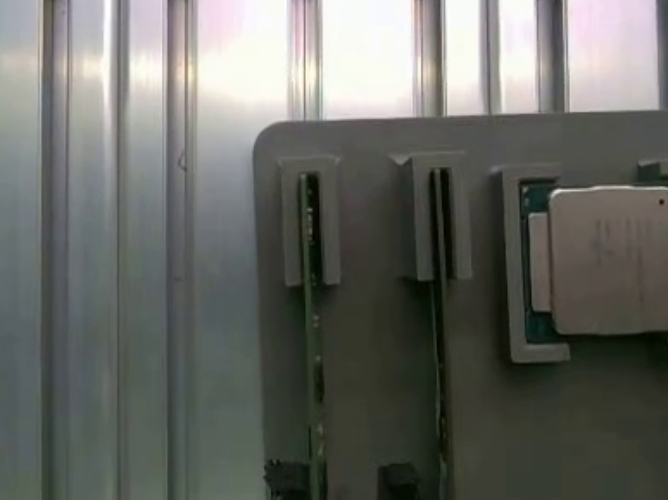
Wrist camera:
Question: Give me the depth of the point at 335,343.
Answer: 20.8cm

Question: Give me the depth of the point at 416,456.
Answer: 20.8cm

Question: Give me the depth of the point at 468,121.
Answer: 21.2cm

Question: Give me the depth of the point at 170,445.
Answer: 21.3cm

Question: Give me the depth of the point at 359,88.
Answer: 21.6cm

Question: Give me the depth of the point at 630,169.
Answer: 21.4cm

